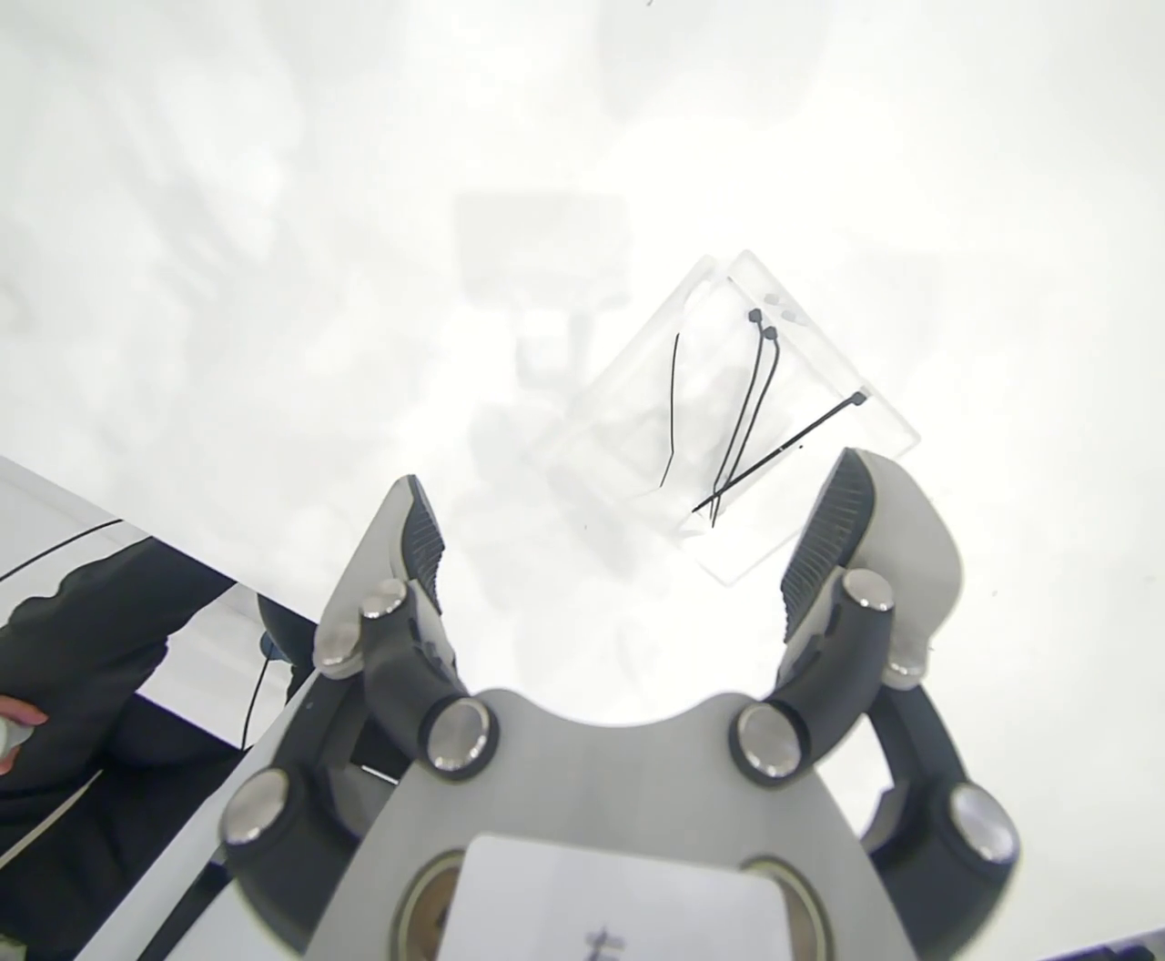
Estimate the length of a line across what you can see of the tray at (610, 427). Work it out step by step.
Real size ≈ 11.8 cm
Opposite edges: (634, 512), (827, 336)
Size in the image = √((827 − 634)² + (512 − 336)²) = 261 px
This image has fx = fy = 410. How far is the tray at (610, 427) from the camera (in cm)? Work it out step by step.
Distance from the camera = focal length × real size / size in the image = 410 × 11.8 / 261 = 18.5 cm
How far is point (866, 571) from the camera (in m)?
0.074
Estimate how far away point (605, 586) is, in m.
0.227
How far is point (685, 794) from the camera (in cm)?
5.3
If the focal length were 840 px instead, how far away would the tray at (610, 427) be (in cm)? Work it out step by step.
Distance from the camera = focal length × real size / size in the image = 840 × 11.8 / 261 = 38.0 cm
